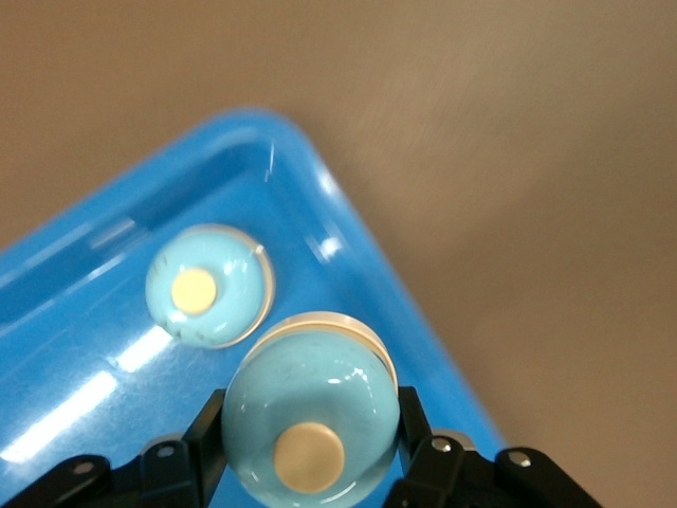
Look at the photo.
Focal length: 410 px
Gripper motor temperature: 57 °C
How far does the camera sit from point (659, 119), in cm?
23.7 cm.

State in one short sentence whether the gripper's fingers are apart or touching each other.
The gripper's fingers are apart.

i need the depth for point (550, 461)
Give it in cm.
10.3 cm.

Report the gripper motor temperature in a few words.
57 °C

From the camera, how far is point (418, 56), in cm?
23.4 cm.

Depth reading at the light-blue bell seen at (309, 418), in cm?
11.7 cm.

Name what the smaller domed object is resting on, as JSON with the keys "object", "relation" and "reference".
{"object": "smaller domed object", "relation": "on", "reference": "blue tray"}

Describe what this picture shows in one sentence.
Two glossy light blue domed objects with gold-coloured rims and round tan knobs sit on a shiny blue tray over a brown surface, with black gripper fingers on either side of the larger one.

